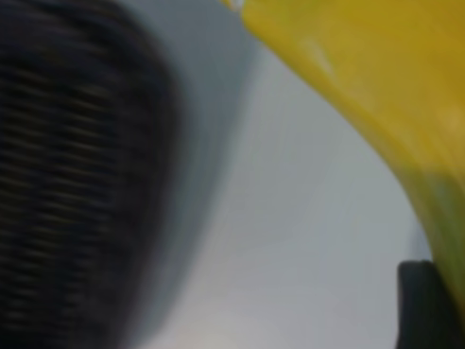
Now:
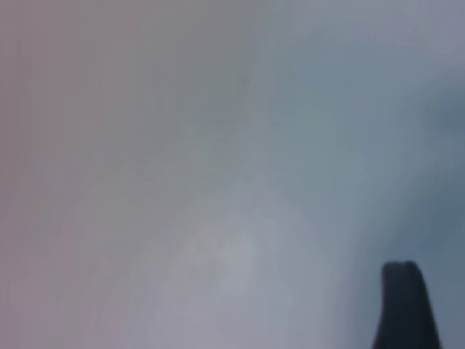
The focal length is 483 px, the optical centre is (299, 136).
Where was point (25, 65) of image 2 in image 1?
[214, 150]
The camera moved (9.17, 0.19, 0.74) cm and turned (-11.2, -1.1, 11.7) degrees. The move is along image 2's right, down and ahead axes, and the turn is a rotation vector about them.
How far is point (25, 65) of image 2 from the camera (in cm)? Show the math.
Match in image 1: (214, 150)
Lens distortion: small
Corrected for the turn = (214, 150) rotated by (11.2, 1.1, -11.7) degrees = (218, 72)
Parallax in x = 218 - 25 = 193 px
Pixels from centre = 218 - 299 = -81 px
Depth = (focal length * move right - pixels from centre * move ahead) / parallax = (483 * 9.17 - (-81) * 0.74) / 193 = (4429.11 - (-59.94)) / 193 = 4489.05 / 193 = 23.3 cm
